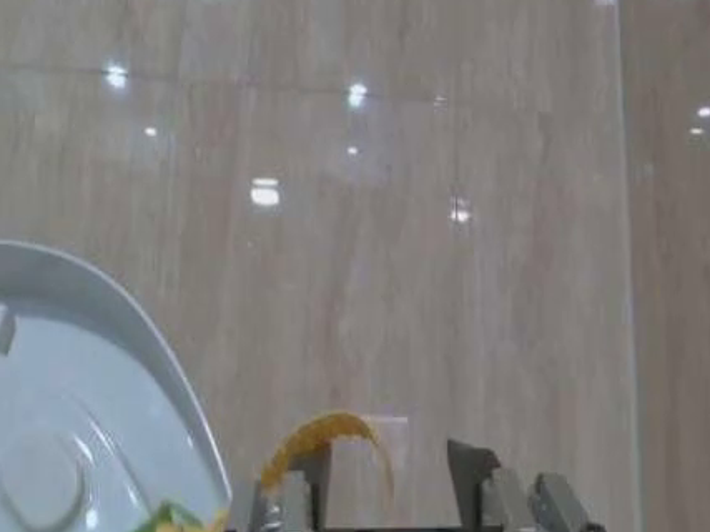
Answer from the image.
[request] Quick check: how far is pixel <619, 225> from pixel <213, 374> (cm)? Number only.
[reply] 43.9
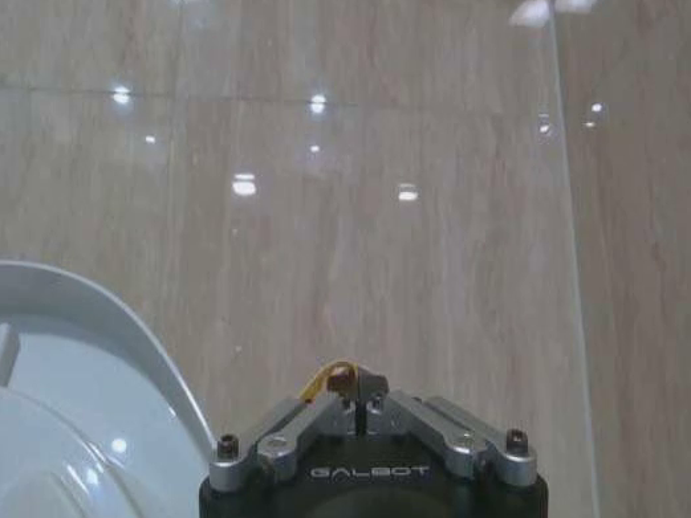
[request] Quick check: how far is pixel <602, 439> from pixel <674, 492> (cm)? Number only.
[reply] 9.4
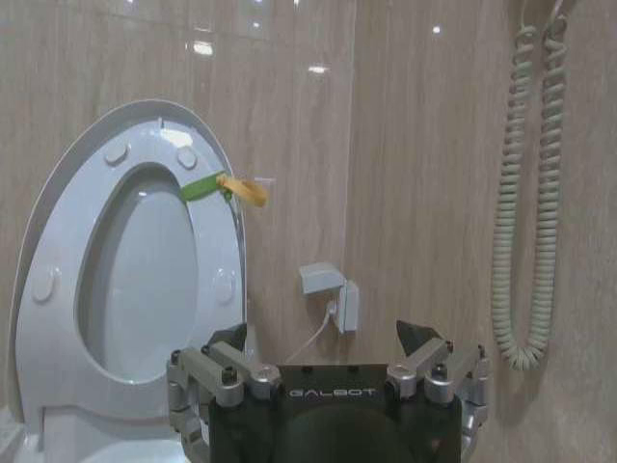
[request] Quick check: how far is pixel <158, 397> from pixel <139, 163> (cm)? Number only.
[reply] 33.1
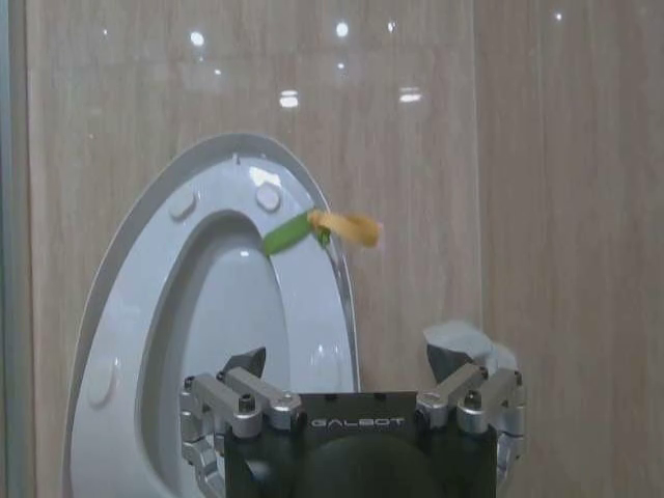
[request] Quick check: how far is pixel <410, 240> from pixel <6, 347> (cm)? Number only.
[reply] 94.4
